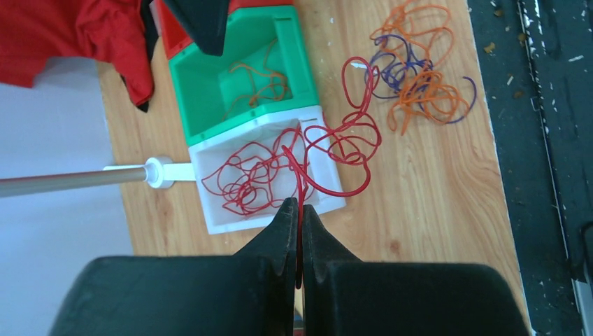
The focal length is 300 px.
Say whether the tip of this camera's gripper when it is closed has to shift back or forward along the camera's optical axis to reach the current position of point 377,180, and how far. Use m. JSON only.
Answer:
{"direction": "forward", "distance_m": 0.201}

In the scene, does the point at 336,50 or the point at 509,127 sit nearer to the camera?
the point at 509,127

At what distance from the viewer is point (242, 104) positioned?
0.44m

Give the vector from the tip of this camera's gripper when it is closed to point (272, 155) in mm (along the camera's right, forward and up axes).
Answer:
(-40, 270, 40)

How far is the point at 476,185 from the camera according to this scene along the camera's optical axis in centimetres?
29.6

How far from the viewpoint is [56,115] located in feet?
1.94

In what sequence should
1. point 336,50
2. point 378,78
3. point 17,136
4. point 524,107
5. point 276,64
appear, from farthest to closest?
1. point 17,136
2. point 276,64
3. point 336,50
4. point 378,78
5. point 524,107

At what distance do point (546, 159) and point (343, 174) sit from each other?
7.89 inches

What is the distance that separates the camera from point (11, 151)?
0.53 m

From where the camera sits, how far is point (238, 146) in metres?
0.43

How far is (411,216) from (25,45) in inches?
26.85

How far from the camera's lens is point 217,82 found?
0.46 m

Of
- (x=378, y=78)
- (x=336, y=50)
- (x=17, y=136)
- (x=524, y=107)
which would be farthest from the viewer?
(x=17, y=136)

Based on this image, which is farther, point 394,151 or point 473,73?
point 394,151

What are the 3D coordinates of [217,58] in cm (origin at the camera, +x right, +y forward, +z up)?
(-11.4, 41.0, 15.3)

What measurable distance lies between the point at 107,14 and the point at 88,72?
0.19 metres

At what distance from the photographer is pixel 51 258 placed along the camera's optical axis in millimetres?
550

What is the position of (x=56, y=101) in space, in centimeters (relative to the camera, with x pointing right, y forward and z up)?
(-48.9, 59.3, 13.8)

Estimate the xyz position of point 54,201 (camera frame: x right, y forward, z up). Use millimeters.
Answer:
(-471, 568, -57)

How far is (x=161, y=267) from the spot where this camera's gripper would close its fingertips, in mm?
117

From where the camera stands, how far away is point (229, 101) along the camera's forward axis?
1.497ft

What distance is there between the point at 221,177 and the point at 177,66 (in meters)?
0.16

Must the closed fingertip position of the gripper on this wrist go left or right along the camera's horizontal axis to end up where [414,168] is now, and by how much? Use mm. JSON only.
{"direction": "right", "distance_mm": 123}

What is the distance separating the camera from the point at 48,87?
586mm

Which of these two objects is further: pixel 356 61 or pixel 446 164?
pixel 356 61

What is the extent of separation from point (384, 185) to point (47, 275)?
0.62m

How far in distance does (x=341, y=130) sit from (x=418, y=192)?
0.11 m
